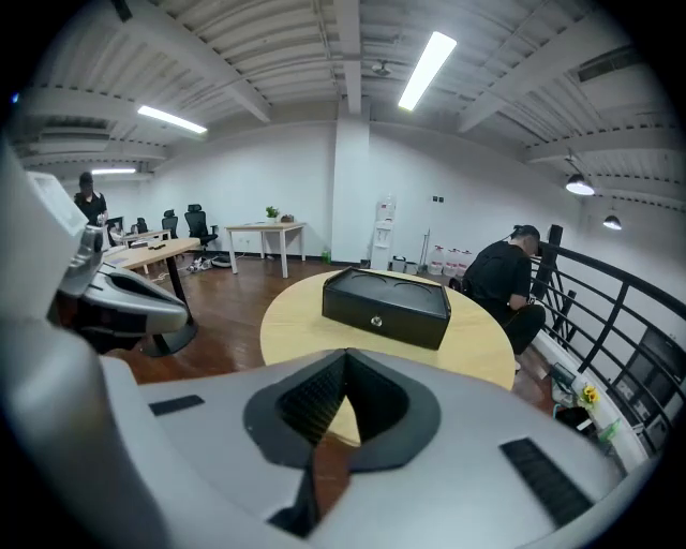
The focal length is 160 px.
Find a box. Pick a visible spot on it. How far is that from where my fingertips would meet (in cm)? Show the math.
Where the fingertips would meet: pixel (334, 347), depth: about 10.7 cm
Box: pixel (397, 308), depth: about 26.8 cm
Ahead = object depth - fingertip depth = 26.8 - 10.7 = 16.1 cm
Right of the fingertips: about 9.8 cm
Down from the fingertips: about 1.2 cm
Straight-line distance = sqrt(ahead^2 + right^2 + down^2) = sqrt(16.1^2 + 9.8^2 + 1.2^2) = 18.9 cm
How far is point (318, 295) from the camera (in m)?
0.432
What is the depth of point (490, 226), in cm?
245.6
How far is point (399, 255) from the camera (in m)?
2.876
